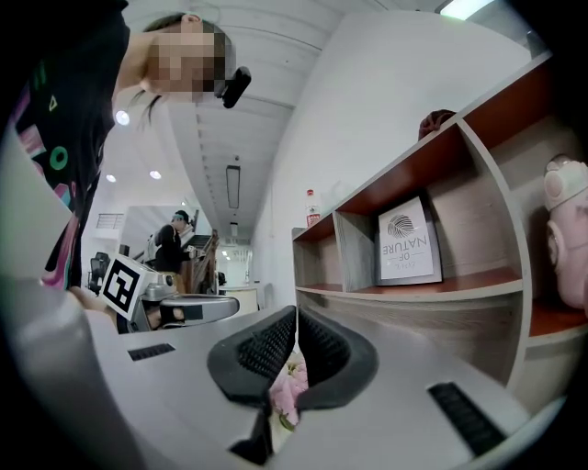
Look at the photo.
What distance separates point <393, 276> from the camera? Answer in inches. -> 10.3 in
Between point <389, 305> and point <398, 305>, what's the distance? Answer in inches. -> 1.1 in
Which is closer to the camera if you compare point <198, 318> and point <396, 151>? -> point <198, 318>
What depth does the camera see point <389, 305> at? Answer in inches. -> 11.6 in
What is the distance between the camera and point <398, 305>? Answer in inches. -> 10.6 in
